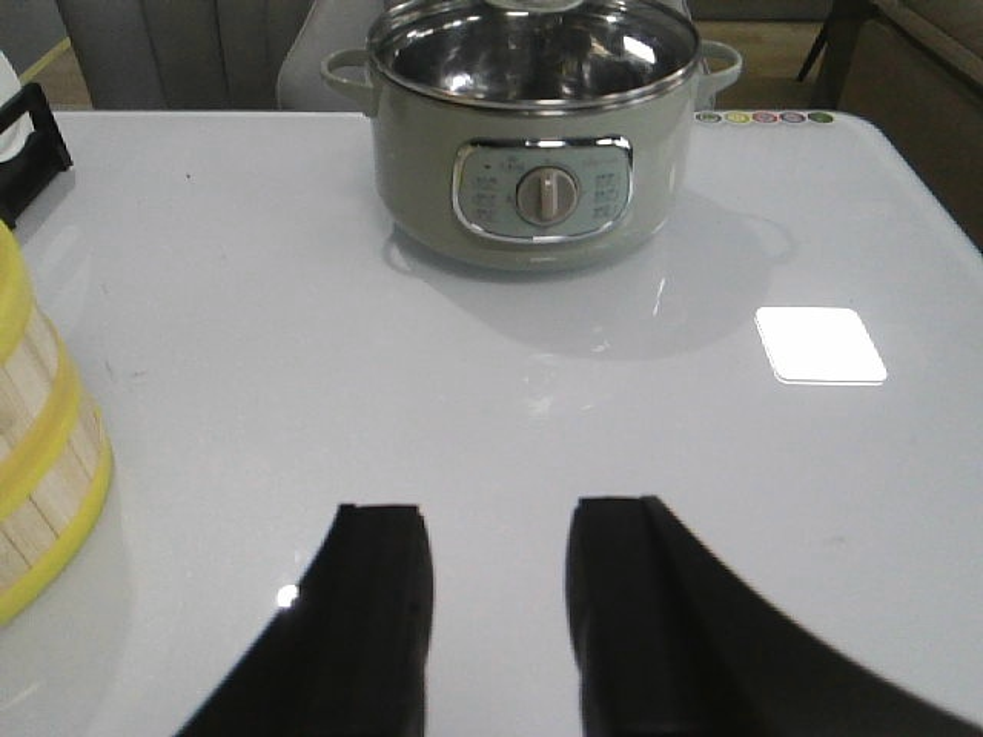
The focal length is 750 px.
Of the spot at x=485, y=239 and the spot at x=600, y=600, the spot at x=600, y=600 is higher.
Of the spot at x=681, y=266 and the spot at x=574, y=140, the spot at x=681, y=266 is lower.
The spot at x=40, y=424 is 2.9 inches above the table.
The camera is 13.4 inches above the table.
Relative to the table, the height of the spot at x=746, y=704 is 10.7 inches.
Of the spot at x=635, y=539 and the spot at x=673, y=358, the spot at x=635, y=539 is higher.
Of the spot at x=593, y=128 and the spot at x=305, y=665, the spot at x=305, y=665 is higher.
